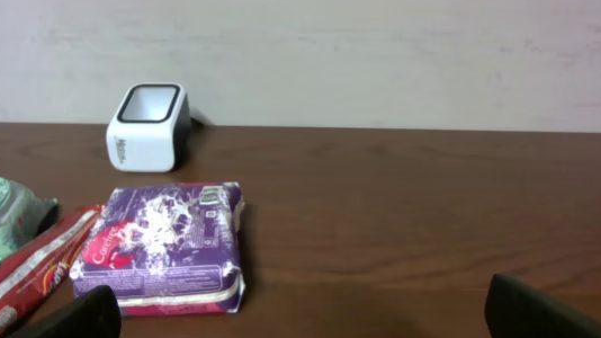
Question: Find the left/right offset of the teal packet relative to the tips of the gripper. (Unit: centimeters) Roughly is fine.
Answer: left by 26

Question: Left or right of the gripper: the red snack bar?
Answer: left

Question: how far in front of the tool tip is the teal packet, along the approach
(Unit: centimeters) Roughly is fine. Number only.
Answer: 20

